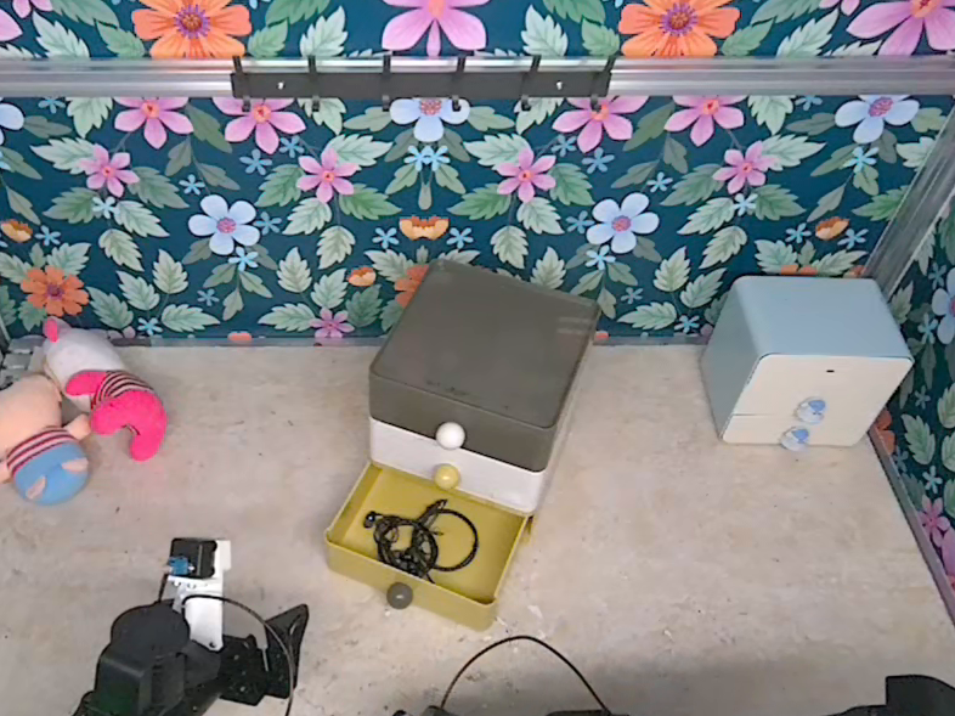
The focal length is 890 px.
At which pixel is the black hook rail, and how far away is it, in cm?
(315, 85), 93.6 cm
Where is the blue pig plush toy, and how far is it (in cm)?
(17, 418), 105.3 cm
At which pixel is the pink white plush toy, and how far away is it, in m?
(92, 372), 1.067 m
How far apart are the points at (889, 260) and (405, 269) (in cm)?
61.5
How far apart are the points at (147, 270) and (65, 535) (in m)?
0.36
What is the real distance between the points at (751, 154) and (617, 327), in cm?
29.3
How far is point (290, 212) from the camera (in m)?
1.11
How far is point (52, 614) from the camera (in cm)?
97.1
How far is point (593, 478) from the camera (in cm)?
109.3
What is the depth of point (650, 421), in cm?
115.6
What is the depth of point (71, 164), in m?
1.05
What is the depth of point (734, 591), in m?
0.99
